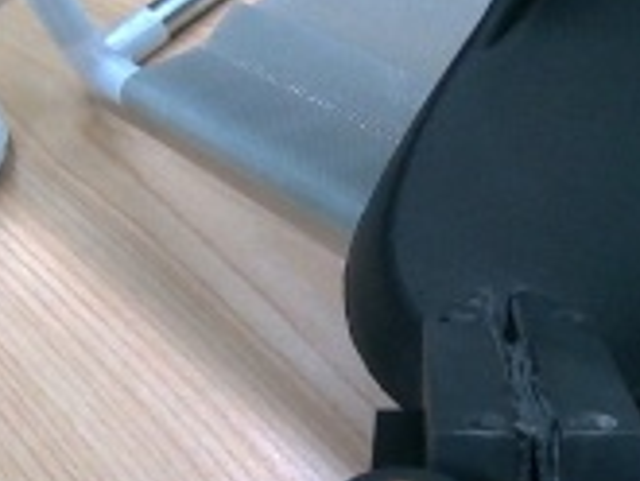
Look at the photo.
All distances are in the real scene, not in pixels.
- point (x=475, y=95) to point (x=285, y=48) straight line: 9.2 cm
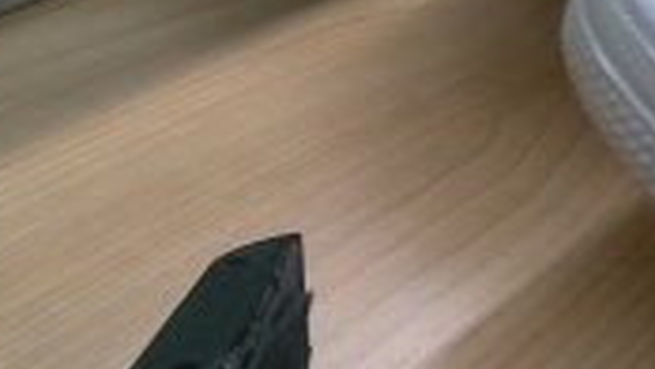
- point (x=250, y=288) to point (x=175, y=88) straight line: 14.1 cm
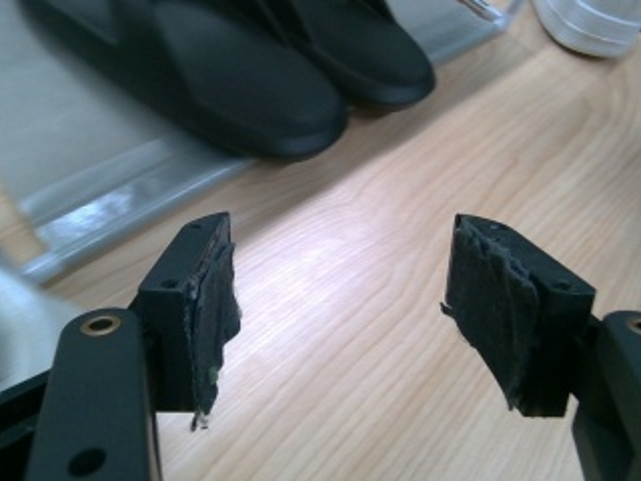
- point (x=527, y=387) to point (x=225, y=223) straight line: 7.2 cm
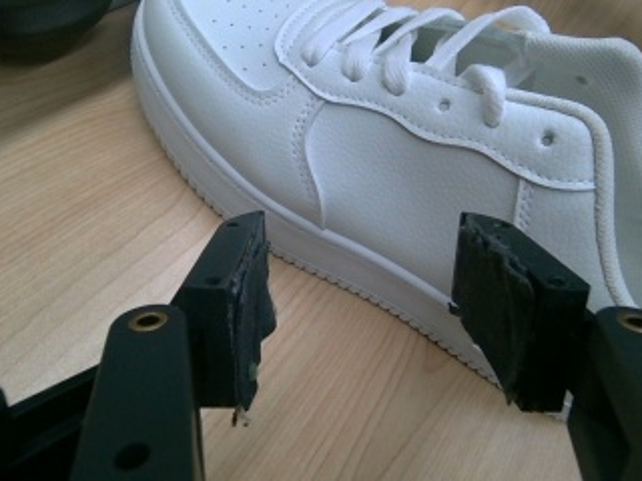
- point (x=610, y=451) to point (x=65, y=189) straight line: 19.0 cm
